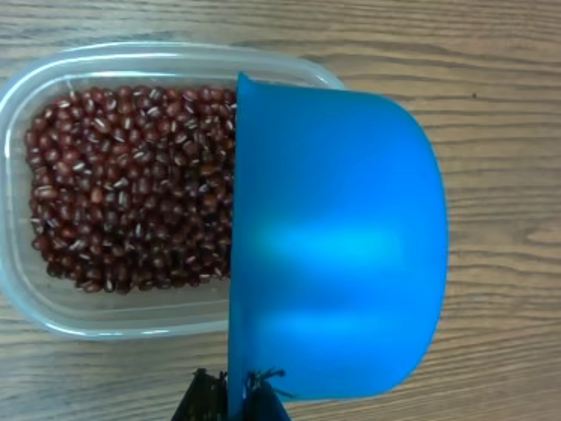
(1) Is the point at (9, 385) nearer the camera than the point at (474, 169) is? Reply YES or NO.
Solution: YES
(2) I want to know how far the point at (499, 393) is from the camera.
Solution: about 363 mm
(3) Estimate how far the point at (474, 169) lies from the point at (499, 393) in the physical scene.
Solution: about 165 mm
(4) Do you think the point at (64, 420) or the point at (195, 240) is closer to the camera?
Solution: the point at (195, 240)
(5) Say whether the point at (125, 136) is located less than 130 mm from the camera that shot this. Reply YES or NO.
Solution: NO
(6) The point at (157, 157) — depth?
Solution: about 211 mm
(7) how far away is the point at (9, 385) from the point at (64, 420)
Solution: about 36 mm
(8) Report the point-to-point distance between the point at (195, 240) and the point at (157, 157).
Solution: about 42 mm
